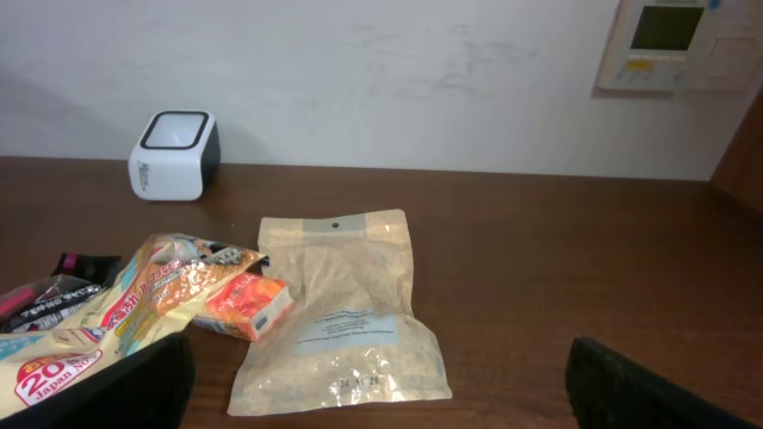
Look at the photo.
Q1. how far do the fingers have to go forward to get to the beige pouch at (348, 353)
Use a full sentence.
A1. Only counting the approach direction, the beige pouch at (348, 353) is forward of the fingertip plane by 12.8 centimeters.

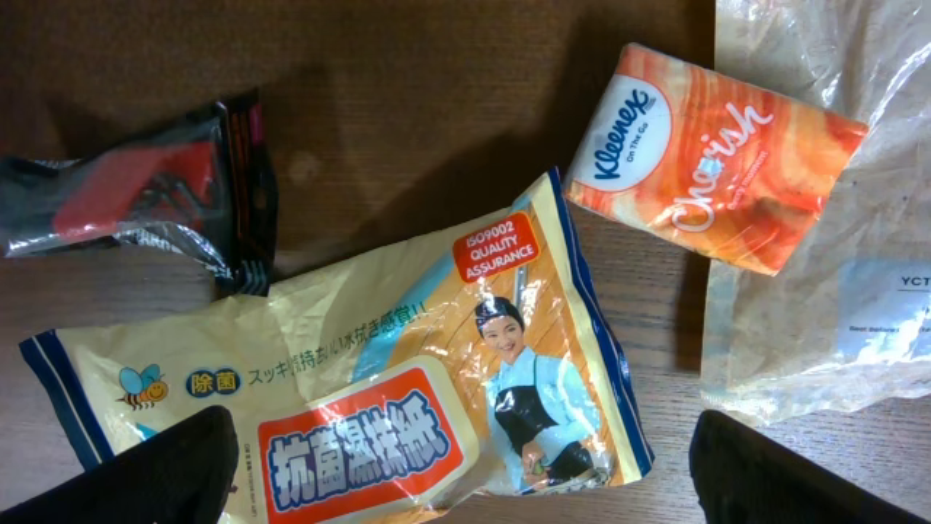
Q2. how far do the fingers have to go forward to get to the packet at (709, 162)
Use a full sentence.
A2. Only counting the approach direction, the packet at (709, 162) is forward of the fingertip plane by 7.6 centimeters.

